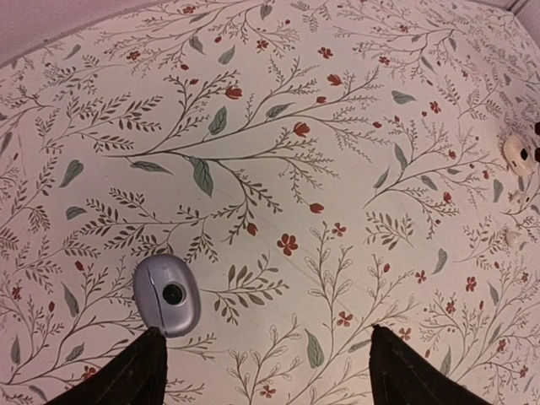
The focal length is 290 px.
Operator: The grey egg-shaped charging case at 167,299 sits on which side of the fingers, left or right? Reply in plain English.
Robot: In this image, the grey egg-shaped charging case at 167,299 sits on the gripper's left.
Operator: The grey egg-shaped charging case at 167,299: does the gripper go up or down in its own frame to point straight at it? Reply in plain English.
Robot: In the tool frame, pointing straight at the grey egg-shaped charging case at 167,299 requires the gripper to move down.
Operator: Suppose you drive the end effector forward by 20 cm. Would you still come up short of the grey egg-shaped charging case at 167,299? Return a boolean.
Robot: false
